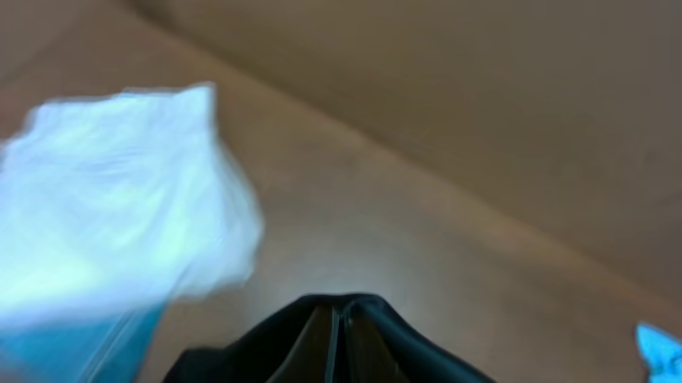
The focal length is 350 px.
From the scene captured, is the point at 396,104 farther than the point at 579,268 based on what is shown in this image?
No

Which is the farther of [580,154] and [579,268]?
[579,268]

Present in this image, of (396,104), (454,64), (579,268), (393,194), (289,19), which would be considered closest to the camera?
(454,64)

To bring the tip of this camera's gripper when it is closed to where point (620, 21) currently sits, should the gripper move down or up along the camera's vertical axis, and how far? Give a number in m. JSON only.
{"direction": "up", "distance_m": 0.208}

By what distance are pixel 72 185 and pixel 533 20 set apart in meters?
0.58

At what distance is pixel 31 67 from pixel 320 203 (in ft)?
1.53

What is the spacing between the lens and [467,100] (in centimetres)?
50.1

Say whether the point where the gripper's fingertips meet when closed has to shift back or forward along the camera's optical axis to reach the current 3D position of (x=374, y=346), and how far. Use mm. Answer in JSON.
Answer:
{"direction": "back", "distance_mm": 30}

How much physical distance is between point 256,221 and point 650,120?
515 millimetres

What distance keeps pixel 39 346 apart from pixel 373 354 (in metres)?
0.48

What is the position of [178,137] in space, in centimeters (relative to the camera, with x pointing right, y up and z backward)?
(-22.8, 7.6, -47.9)

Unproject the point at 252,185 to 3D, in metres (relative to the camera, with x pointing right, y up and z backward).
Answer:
(-0.139, 0.010, -0.532)

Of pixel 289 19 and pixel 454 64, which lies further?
pixel 289 19

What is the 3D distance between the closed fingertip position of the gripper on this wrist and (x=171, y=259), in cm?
35.9

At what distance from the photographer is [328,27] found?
1.597 ft

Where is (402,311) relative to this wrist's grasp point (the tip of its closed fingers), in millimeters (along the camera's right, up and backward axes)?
(92, -148, -432)

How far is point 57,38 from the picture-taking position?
0.53 m

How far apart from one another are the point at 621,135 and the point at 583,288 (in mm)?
337

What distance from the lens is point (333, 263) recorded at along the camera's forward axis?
524mm

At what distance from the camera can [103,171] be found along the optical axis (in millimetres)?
444

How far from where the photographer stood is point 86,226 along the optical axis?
41.3cm

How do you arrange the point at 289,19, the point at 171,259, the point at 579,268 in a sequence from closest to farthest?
the point at 171,259
the point at 289,19
the point at 579,268

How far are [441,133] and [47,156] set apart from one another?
56.5 cm

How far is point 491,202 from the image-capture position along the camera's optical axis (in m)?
0.66

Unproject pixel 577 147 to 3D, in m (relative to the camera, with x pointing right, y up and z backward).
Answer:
(0.339, 0.065, -0.496)

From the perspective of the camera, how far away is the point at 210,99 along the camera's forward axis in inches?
21.79

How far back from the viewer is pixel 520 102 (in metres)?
0.47
